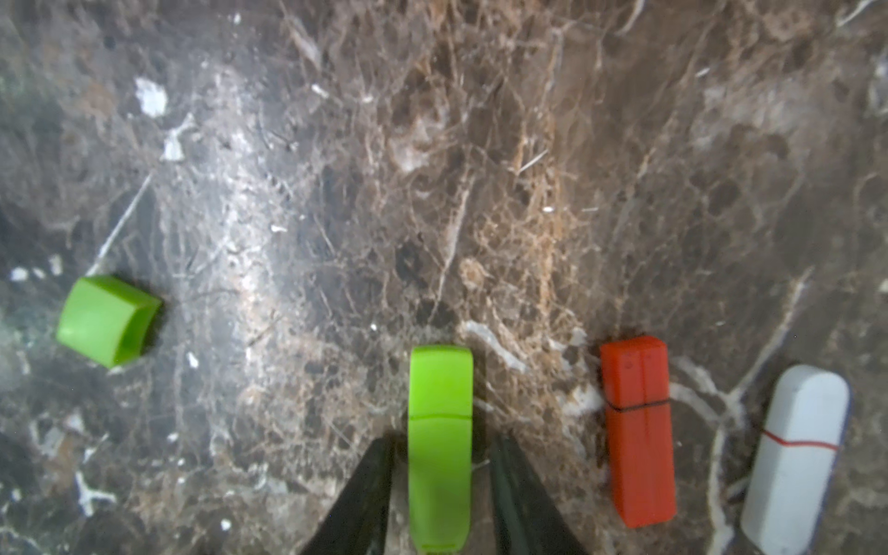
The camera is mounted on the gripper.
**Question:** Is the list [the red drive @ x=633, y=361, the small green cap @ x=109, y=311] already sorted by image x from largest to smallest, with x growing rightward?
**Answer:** yes

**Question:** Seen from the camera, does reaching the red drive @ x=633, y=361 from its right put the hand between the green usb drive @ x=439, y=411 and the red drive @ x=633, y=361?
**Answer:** no

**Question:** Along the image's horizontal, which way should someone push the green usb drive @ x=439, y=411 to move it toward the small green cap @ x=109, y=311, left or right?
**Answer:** left

